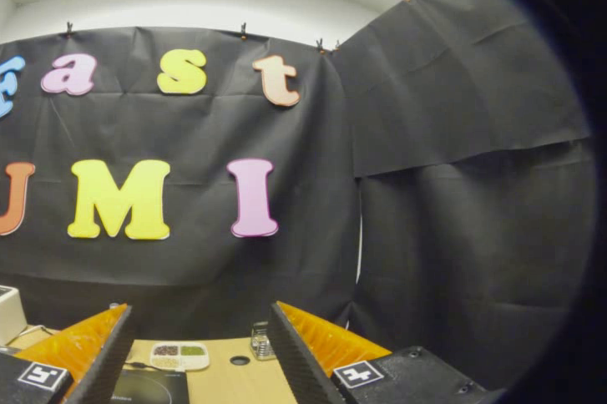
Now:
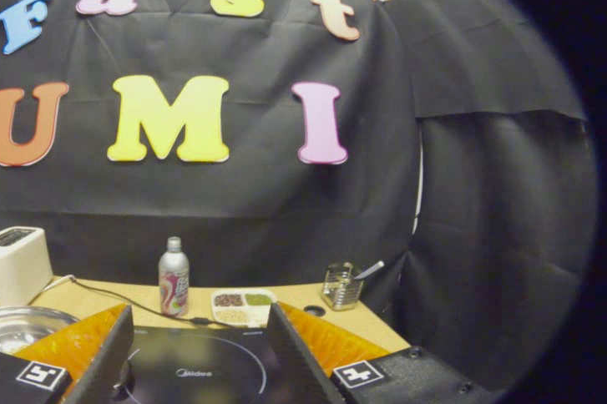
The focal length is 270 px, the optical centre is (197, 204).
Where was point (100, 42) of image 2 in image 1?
[61, 123]
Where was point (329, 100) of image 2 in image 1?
[262, 175]
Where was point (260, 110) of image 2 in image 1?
[198, 190]
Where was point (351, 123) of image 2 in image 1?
[286, 193]
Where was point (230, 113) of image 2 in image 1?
[171, 195]
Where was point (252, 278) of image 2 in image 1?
[191, 333]
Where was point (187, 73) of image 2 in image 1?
[134, 157]
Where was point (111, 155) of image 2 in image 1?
[71, 232]
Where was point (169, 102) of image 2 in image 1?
[118, 186]
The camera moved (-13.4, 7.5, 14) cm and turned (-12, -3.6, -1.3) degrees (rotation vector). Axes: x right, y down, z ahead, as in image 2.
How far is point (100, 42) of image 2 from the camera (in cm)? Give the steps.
Same point in image 1: (61, 123)
Lens distortion: too large to triangulate
Depth by eye ~ 68.4 cm
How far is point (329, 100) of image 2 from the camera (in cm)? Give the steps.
Same point in image 1: (262, 175)
Lens distortion: too large to triangulate
Depth by eye ~ 74.7 cm
